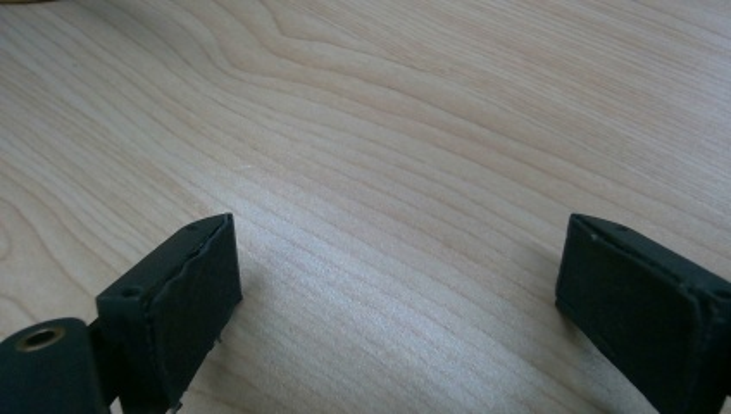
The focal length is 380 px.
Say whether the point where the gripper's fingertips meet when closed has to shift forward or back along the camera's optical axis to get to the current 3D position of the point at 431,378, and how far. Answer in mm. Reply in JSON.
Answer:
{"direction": "back", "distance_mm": 23}

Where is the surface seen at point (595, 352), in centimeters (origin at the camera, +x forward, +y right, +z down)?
(9.2, 5.7, 3.6)

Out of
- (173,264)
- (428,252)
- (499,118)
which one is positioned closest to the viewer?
(173,264)

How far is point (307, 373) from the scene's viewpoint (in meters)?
0.091

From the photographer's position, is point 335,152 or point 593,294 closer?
point 593,294

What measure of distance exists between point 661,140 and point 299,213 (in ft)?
0.392

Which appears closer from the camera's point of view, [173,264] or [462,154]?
[173,264]

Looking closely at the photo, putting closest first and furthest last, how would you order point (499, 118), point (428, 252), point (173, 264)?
point (173, 264) < point (428, 252) < point (499, 118)

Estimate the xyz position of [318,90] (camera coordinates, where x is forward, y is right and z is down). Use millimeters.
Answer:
(135, -17, -42)

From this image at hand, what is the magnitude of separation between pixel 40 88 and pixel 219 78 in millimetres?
67

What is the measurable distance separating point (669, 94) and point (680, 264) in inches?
4.00

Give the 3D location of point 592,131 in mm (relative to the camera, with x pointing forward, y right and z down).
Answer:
(124, 76, -25)

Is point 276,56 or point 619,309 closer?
point 619,309

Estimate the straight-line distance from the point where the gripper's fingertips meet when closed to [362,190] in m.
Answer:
0.015

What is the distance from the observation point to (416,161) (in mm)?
120

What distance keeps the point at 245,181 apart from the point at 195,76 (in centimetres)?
5.4

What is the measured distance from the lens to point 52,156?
12.4cm

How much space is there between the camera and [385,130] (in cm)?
12.6

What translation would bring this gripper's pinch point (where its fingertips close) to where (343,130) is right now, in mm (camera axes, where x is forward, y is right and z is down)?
(14, -16, -32)

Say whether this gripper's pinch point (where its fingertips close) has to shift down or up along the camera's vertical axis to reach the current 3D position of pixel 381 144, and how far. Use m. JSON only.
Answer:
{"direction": "up", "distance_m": 0.027}

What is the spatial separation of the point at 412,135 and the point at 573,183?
0.052 metres

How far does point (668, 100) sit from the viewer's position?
0.427 feet

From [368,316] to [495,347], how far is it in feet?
0.107

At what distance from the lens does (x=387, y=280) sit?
0.102 m

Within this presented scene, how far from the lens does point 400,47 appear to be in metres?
0.145

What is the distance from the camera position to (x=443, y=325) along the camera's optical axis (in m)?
0.096

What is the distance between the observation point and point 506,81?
0.136m
